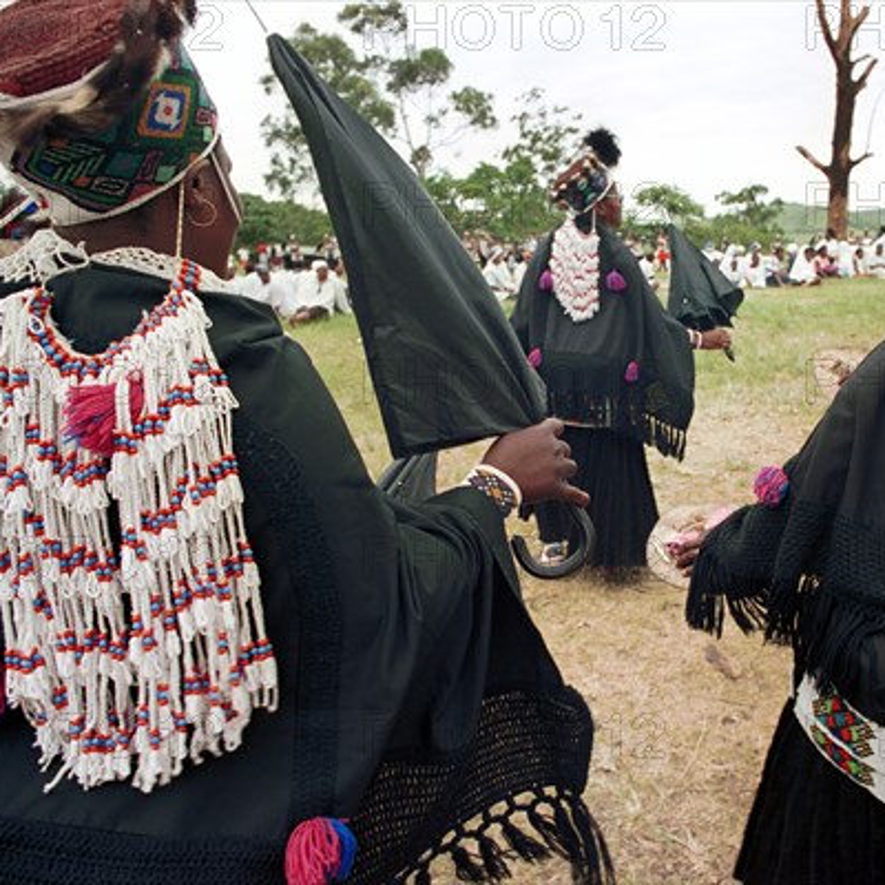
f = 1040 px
(1) Find the distance between the pink pom-pom @ (x=98, y=414) and the camera.
Solution: ~90 cm
(2) How wide do my fingers need to spread to hold the pink pom-pom @ (x=98, y=414)?
Solution: ~6 cm
(3) How far are the black umbrella @ (x=414, y=295) and the pink pom-pom @ (x=98, y=414) from each other?
Solution: ~35 cm
(4) How far from the camera would you say the black umbrella @ (x=414, y=295) is?
Solution: ~112 cm
